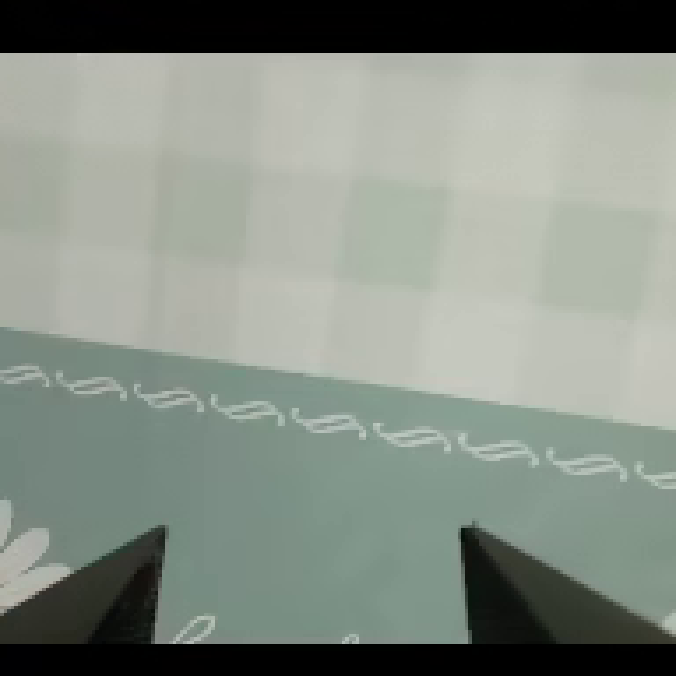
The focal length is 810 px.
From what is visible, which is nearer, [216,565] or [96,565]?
[96,565]

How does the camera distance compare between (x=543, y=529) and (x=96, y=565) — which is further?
(x=543, y=529)

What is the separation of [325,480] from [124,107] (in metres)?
0.174

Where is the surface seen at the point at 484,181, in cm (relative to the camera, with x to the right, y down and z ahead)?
(5.6, -6.0, 32.0)

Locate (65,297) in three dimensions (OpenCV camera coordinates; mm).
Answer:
(-116, -17, 342)

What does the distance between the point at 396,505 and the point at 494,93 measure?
16.8 cm

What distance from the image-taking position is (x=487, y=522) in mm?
333

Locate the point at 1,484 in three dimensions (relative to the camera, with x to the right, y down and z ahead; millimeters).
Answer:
(-151, 66, 355)

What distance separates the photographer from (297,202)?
12.92 inches

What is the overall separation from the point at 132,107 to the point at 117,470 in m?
0.153

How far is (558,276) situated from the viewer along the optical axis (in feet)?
1.052

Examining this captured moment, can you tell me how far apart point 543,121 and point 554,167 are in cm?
1.8

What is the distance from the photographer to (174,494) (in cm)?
34.6

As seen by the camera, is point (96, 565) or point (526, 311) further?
point (526, 311)

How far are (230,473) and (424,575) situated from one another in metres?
0.093

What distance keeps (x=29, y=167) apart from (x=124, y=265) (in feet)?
0.185

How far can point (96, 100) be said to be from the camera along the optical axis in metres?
0.332

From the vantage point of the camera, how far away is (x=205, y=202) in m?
0.332

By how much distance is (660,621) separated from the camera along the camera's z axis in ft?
1.077

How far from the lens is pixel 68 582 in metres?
0.152

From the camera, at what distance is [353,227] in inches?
12.86
